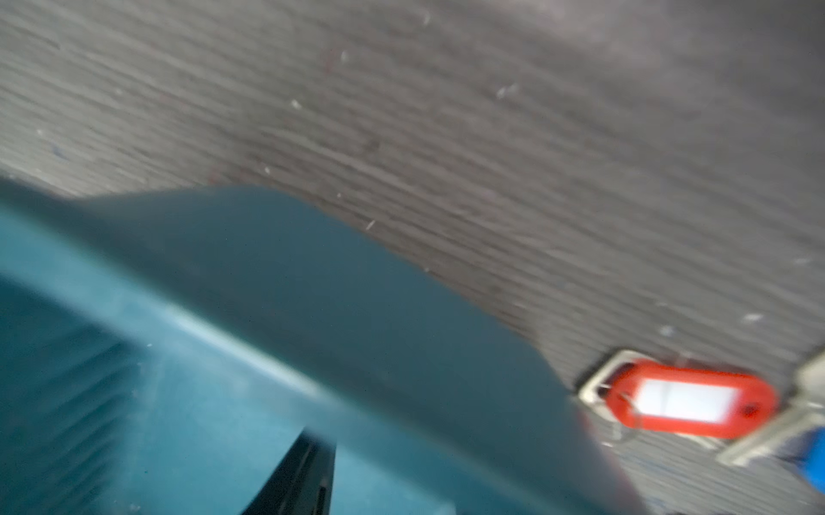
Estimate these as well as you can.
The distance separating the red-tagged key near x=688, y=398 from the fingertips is 89 millimeters.
